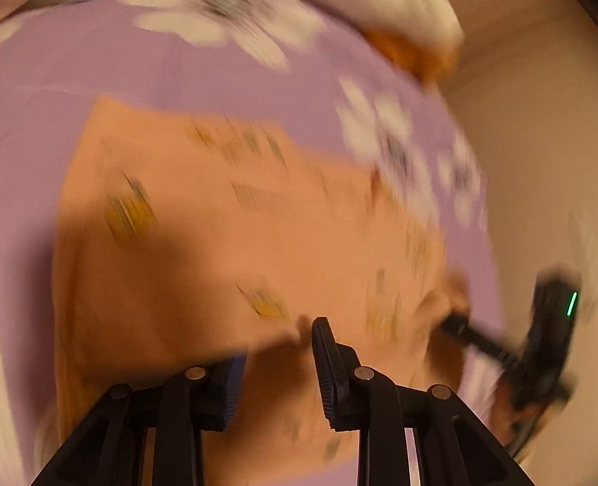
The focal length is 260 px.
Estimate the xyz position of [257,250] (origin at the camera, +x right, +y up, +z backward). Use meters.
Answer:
(-0.021, -0.004, -0.129)

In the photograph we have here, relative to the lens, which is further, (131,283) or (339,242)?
(339,242)

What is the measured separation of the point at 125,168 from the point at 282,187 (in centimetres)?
9.1

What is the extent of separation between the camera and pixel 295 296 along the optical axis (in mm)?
136

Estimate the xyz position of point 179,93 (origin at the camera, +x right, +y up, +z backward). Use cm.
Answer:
(-7.8, 10.2, -14.0)

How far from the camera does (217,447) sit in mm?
83

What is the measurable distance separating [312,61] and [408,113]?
211 mm

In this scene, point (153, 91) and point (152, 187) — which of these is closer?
point (152, 187)

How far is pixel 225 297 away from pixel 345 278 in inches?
3.33

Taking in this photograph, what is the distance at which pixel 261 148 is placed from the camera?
15.9 centimetres

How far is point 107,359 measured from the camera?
0.232 feet

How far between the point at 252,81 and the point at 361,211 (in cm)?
14.5

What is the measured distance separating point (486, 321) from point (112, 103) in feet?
2.02

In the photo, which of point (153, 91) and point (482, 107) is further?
point (482, 107)

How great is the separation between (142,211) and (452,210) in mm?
496

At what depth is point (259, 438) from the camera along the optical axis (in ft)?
0.32

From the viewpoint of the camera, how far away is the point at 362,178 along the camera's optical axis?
8.81 inches

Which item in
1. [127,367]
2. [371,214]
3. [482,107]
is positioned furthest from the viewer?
[482,107]

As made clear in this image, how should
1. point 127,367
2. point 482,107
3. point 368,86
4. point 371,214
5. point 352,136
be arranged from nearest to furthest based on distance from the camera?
point 127,367
point 371,214
point 352,136
point 368,86
point 482,107

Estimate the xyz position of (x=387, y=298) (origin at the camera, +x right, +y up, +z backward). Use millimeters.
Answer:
(69, -42, -191)

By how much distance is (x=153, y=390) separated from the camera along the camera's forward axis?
68 millimetres

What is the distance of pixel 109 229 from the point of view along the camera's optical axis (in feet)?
0.28

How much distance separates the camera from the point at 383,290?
19.0 centimetres
